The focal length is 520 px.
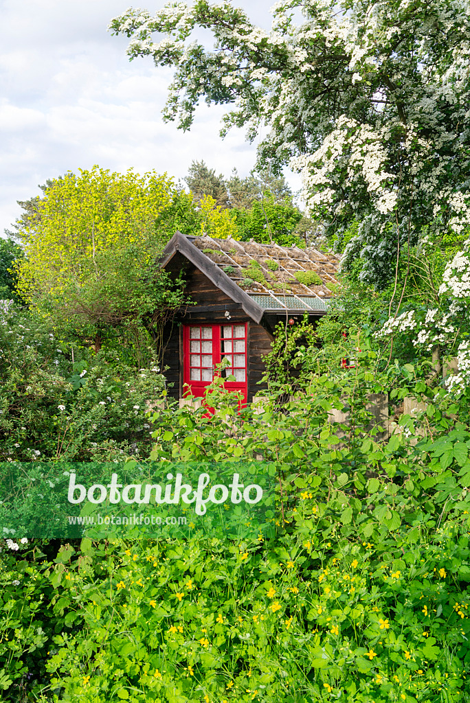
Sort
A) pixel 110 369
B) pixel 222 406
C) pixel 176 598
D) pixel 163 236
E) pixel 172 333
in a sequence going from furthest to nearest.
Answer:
pixel 163 236 → pixel 172 333 → pixel 110 369 → pixel 222 406 → pixel 176 598

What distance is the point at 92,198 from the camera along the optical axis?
19125 millimetres

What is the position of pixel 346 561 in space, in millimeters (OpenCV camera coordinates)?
(526, 993, 2447)

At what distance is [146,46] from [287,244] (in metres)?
20.9

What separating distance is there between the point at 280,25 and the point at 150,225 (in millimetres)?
10568

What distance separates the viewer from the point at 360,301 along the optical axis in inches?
297

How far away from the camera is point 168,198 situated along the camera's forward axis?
65.5ft

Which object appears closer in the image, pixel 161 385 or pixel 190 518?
pixel 190 518

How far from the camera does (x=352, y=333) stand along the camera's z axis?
581 cm

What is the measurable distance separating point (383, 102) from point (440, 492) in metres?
4.55

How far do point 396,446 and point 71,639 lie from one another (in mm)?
1773

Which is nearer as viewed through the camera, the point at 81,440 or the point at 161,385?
the point at 81,440

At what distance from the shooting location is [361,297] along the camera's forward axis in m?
7.65

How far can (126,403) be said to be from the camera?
13.3 feet

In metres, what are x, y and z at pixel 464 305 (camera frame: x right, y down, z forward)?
(1.89, -0.38, 4.27)

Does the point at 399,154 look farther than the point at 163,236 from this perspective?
No

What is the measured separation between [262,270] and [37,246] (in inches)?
532

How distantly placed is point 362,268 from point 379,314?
2.35 ft

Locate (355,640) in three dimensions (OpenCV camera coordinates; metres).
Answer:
(0.52, 1.25, 2.24)

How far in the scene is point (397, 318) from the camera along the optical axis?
4.94 m

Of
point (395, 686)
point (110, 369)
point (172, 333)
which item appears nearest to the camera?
point (395, 686)

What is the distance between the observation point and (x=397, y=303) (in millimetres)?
6930

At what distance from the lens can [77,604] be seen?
271 cm
